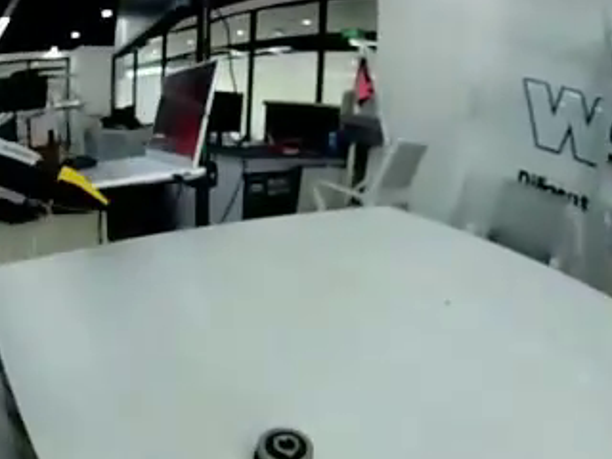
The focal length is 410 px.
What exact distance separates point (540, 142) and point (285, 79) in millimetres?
2159

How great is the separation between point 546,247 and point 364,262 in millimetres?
1680

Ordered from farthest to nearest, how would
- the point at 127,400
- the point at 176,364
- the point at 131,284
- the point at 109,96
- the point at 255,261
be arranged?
the point at 109,96, the point at 255,261, the point at 131,284, the point at 176,364, the point at 127,400

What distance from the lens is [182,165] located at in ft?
2.533

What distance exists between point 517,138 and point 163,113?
187.0 centimetres

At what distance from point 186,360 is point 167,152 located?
597mm

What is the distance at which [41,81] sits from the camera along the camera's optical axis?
2.312m

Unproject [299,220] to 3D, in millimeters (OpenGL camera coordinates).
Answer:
(-15, 20, -939)

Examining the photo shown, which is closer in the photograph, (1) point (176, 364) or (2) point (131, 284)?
(1) point (176, 364)

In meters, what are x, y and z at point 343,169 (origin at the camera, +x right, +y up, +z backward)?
(0.225, 0.353, -2.361)

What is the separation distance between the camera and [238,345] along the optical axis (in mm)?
404

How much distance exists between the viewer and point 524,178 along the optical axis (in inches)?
78.02

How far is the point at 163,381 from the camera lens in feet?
1.064

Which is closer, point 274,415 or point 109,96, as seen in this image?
point 274,415

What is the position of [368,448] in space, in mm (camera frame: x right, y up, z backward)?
(58, -172, -292)

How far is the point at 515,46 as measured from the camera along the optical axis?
194.3 centimetres

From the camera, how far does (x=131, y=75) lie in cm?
379.5

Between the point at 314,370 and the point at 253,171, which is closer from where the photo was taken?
the point at 314,370

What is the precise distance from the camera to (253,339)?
423 mm

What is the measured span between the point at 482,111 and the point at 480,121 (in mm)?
57

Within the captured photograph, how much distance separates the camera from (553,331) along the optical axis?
22.99 inches

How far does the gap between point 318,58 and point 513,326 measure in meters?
2.999

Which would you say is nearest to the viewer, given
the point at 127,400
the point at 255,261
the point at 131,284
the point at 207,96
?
the point at 127,400
